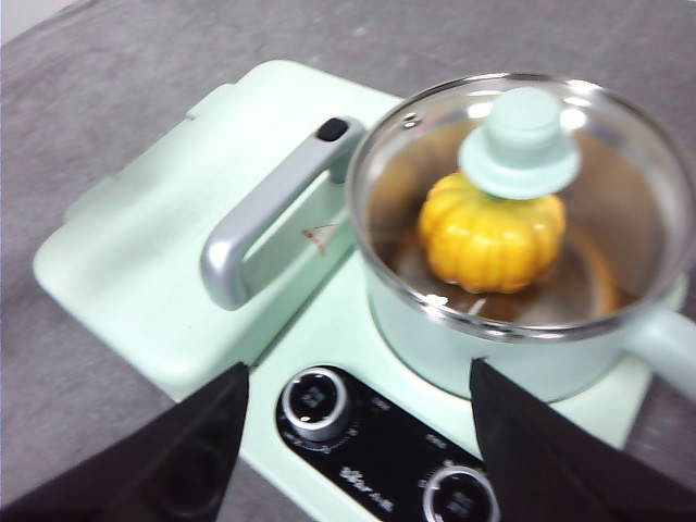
**Question:** 13 centimeters: is the pumpkin seen at 492,232 farther than that from the camera? (yes/no)
**Answer:** Yes.

**Question:** Camera distance of the surface at 494,268 in cm? A rough figure will do. Digits only.
**Answer:** 27

**Question:** Camera-wise, the surface at 549,240 or the surface at 86,189, which is closer?
**Answer:** surface at 549,240

**Question:** Of the surface at 11,184 and the surface at 29,378, which sits deeper in the scene?
**Answer:** surface at 11,184

**Question:** How far is the surface at 34,309 from me, looking through this camera in cm? A rough figure will do. Digits only.
**Answer:** 40

